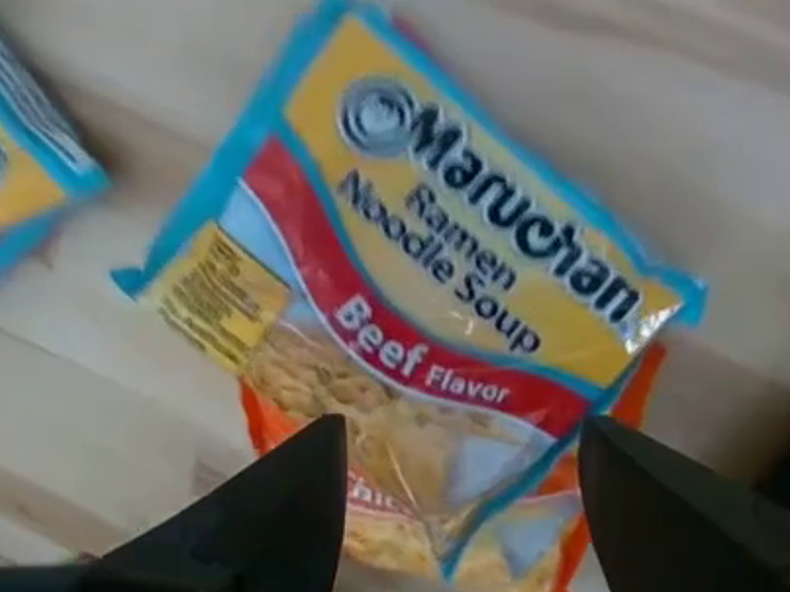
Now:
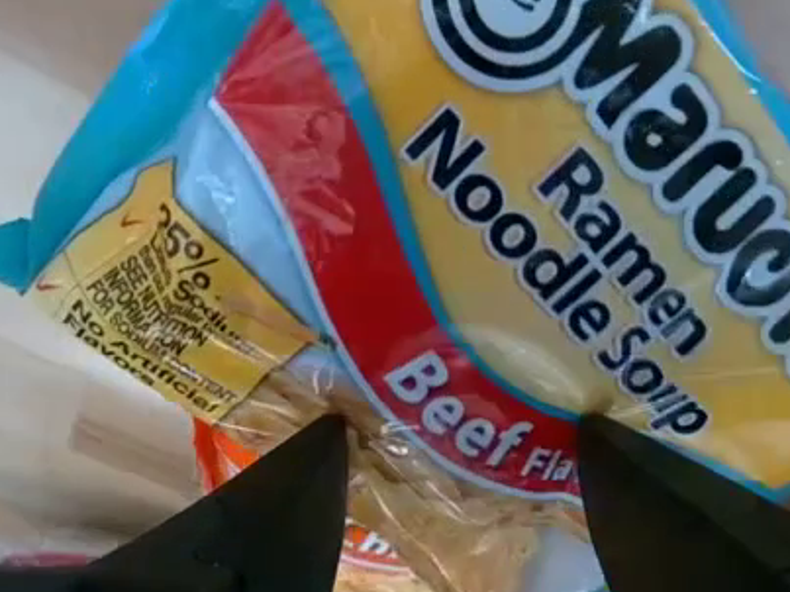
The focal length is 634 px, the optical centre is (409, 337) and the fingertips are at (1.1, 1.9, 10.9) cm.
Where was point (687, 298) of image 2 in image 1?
[497, 256]
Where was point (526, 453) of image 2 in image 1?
[427, 368]
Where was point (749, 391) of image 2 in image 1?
[555, 311]
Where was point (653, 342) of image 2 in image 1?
[488, 283]
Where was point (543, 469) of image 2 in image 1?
[441, 381]
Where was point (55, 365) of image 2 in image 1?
[183, 420]
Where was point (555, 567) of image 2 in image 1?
[469, 457]
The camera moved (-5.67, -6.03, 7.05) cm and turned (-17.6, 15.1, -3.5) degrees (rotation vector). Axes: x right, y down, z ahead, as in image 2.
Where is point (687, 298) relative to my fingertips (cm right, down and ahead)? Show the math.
Match in image 1: (497, 256)
Lens distortion: small
Corrected for the turn = (497, 256) rotated by (17.6, -15.1, 3.5) degrees = (340, 43)
Disparity in x = 340 - 687 = -347 px
Pixels from centre = 340 - 409 = -69 px
Depth = (focal length * move right - pixels from centre * move ahead) / disparity = (634 * (-5.67) - (-69) * 7.05) / (-347) = (-3594.78 - (-486.45)) / (-347) = -3108.33 / (-347) = 9.0 cm
Right of the camera = (x - centre x) * depth / focal length = (687 - 409) * 9.0 / 634 = 3.9 cm
Down from the camera = (y - centre y) * depth / focal length = (298 - 337) * 9.0 / 634 = -0.6 cm
Offset = (right, down, depth) - fingertips = (3.9, -0.6, 9.0) - (1.1, 1.9, 10.9) = (2.8, -2.5, -1.9) cm
Is that point where the fingertips would close? no
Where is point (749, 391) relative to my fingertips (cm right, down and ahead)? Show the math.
Match in image 1: (555, 311)
Lens distortion: small
Corrected for the turn = (555, 311) rotated by (17.6, -15.1, 3.5) degrees = (395, 114)
Disparity in x = 395 - 749 = -354 px
Pixels from centre = 395 - 409 = -14 px
Depth = (focal length * move right - pixels from centre * move ahead) / disparity = (634 * (-5.67) - (-14) * 7.05) / (-354) = (-3594.78 - (-98.7)) / (-354) = -3496.08 / (-354) = 9.9 cm
Right of the camera = (x - centre x) * depth / focal length = (749 - 409) * 9.9 / 634 = 5.3 cm
Down from the camera = (y - centre y) * depth / focal length = (391 - 337) * 9.9 / 634 = 0.8 cm
Offset = (right, down, depth) - fingertips = (5.3, 0.8, 9.9) - (1.1, 1.9, 10.9) = (4.2, -1.1, -1.0) cm
Is that point where the fingertips would close? maybe
